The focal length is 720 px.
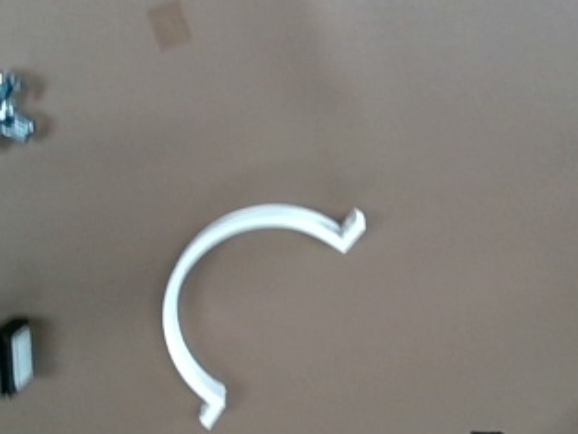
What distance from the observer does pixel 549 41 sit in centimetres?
50.2

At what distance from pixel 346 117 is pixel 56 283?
24.8 centimetres

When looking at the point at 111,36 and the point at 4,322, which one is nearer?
the point at 111,36

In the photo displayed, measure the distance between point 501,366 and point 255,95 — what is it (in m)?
0.287

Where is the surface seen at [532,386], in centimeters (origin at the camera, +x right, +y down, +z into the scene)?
(19.5, 13.5, 57.4)

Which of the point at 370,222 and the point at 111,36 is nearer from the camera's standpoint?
the point at 111,36

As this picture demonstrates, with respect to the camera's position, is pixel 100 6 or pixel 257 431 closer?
pixel 100 6

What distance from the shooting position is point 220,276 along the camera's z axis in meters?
0.542

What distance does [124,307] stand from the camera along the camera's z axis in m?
0.546

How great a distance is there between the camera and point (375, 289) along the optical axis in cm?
54.8

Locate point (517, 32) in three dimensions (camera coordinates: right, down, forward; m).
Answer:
(0.163, -0.132, 0.500)

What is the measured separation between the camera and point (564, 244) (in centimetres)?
54.3

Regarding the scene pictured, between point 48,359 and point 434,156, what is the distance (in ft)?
1.081

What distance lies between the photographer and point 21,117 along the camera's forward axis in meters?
0.498

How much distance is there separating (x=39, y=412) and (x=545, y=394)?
400mm

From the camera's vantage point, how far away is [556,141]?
0.522m

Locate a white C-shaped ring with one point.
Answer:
[196,255]

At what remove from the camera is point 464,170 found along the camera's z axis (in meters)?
0.526
